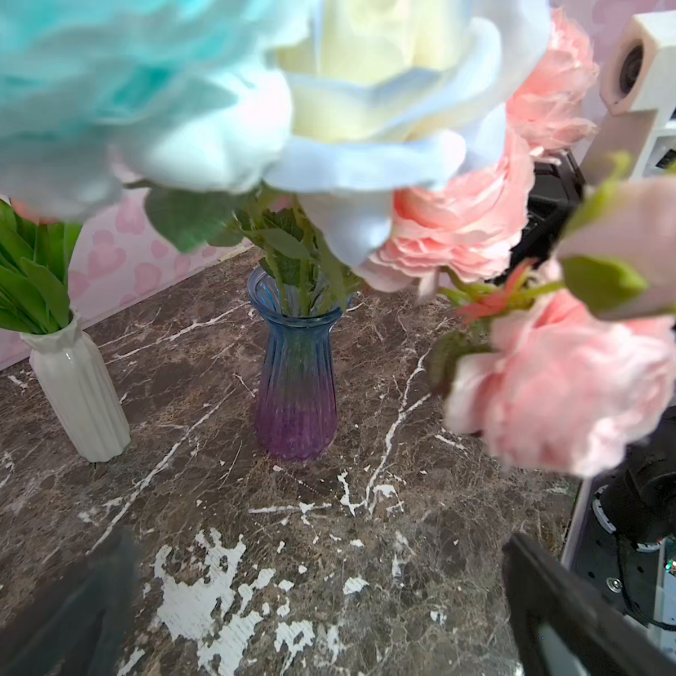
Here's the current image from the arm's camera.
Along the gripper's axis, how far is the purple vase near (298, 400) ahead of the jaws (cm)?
27.5 centimeters.
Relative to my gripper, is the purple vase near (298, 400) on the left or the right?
Left.
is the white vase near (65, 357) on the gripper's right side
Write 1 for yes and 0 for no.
0
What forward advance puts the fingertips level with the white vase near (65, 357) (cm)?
25.2 centimeters.
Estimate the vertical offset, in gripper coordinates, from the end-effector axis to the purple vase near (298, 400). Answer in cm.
Down by 15.5 centimeters.
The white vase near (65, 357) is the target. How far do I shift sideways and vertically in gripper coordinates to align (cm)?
Left by 24.1 centimeters / down by 9.2 centimeters.
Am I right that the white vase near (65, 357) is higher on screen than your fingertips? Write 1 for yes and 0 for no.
1.
